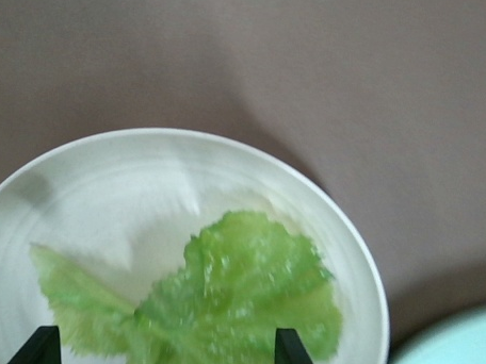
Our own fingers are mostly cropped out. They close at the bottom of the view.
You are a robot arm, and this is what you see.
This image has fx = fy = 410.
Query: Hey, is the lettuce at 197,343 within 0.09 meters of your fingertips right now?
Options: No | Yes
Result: Yes
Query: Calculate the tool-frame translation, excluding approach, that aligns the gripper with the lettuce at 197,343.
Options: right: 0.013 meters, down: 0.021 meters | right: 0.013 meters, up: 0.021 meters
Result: right: 0.013 meters, down: 0.021 meters
